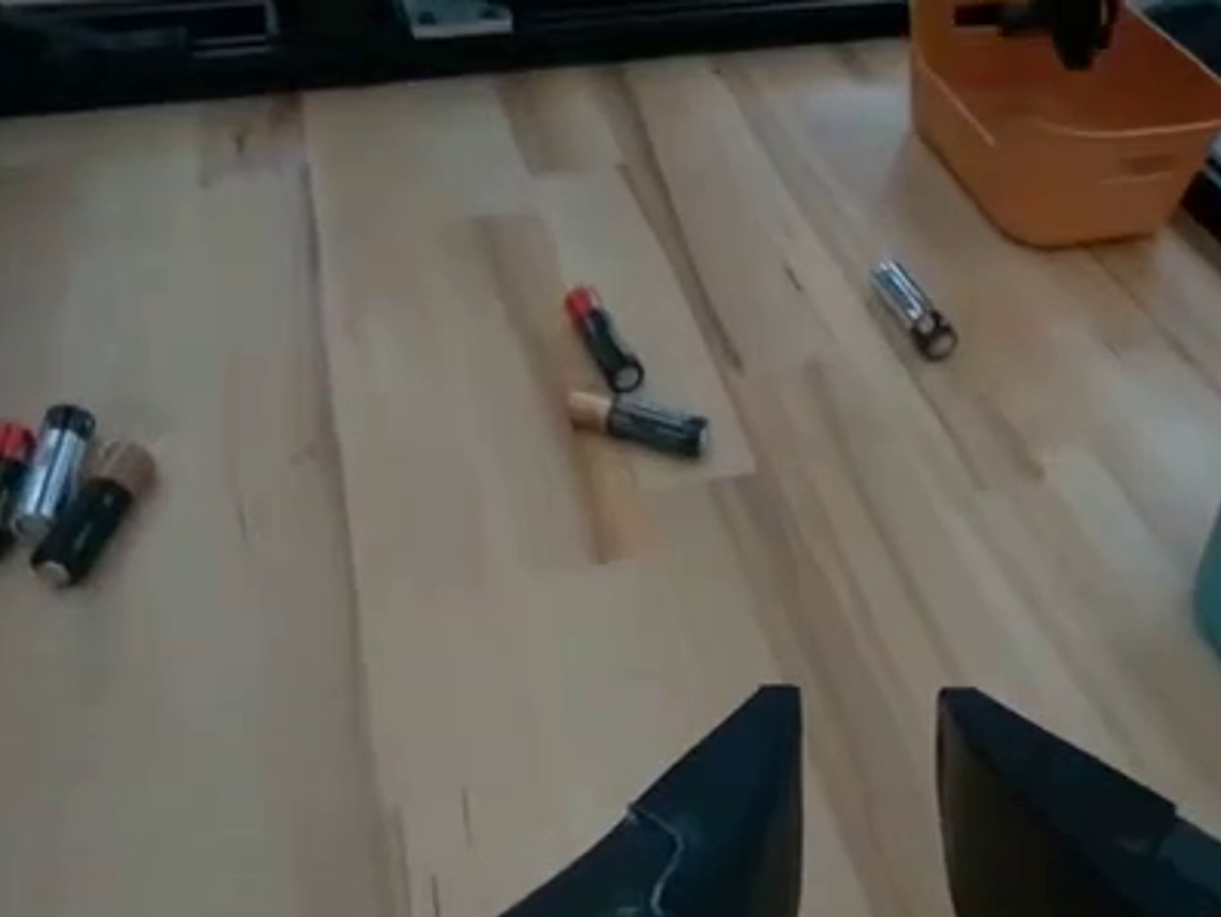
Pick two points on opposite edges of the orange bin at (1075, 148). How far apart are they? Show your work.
Real size: about 13.4 cm
Edge pixels: (916, 118), (1219, 134)
Size in pixels = sqrt((1219 - 916)^2 + (134 - 118)^2) = 303 px
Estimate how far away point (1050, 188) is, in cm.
41.1
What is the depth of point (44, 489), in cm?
30.2
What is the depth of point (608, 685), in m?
0.284
